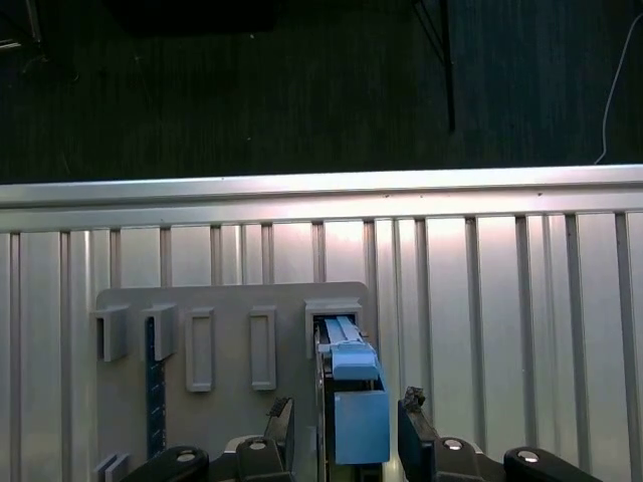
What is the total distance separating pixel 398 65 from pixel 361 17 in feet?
0.592

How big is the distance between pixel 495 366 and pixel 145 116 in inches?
45.03

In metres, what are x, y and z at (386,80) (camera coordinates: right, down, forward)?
(0.187, -0.476, 1.144)

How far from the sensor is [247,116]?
1.133 meters

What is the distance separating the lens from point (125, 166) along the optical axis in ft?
3.697

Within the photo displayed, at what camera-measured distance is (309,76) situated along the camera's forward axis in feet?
3.743

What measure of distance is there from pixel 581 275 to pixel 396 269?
145mm

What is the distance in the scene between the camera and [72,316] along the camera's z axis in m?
0.304

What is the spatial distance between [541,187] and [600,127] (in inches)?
43.34

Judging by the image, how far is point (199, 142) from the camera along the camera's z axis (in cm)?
112.9

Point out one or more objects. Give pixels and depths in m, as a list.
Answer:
- disk (354, 401): 0.148 m

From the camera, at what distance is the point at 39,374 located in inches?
11.87

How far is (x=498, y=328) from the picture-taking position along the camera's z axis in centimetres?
30.6

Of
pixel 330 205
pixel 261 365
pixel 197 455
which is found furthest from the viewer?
pixel 330 205

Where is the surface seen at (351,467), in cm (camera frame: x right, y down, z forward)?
(1.1, 8.4, 15.0)

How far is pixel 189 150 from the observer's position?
1.128 metres

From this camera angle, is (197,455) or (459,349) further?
(459,349)

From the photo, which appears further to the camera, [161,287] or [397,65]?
[397,65]
